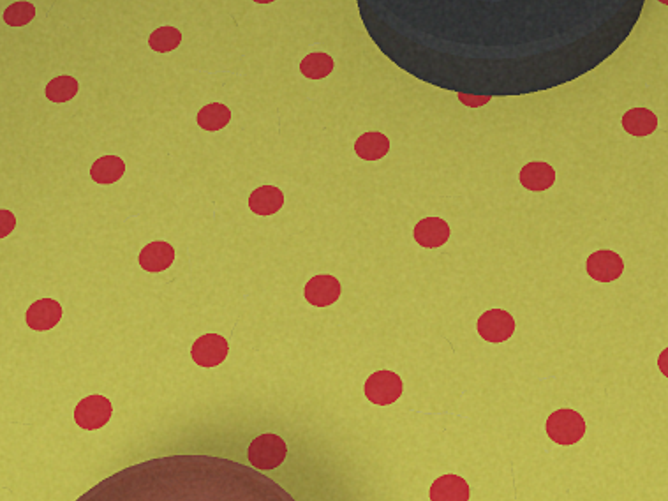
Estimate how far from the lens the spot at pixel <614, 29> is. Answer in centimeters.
About 70.9 cm
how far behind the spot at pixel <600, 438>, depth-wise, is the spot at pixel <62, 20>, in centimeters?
About 14.2 cm
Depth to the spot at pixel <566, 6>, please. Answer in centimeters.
About 70.1 cm
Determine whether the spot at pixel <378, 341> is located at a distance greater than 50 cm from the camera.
Yes
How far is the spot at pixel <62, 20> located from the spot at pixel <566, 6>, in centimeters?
About 24.0 cm
